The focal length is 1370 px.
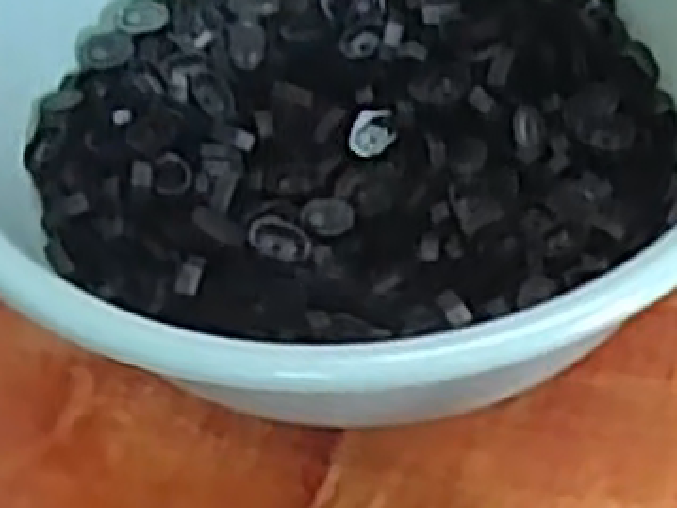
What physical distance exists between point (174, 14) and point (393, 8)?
0.295ft

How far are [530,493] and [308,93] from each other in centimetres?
18.8

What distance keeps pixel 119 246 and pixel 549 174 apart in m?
0.161

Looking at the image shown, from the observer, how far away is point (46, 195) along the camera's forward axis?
0.508 metres

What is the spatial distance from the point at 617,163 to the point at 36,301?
23.0 cm

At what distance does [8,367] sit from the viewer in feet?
1.691

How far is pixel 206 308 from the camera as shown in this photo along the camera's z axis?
0.480 metres

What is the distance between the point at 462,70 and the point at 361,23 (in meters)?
0.050

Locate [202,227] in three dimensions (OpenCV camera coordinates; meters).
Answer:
(-0.048, -0.010, 0.492)

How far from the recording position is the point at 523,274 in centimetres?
46.1

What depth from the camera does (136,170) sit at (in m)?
0.499

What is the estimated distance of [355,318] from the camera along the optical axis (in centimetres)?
45.3

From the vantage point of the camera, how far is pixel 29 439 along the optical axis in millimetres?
491

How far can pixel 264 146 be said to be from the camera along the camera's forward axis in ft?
1.749

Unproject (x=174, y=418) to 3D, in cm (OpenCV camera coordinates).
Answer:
(-5.7, 5.8, 48.8)

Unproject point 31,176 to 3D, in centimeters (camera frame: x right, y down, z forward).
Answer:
(-11.2, -2.8, 50.9)

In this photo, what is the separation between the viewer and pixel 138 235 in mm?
499
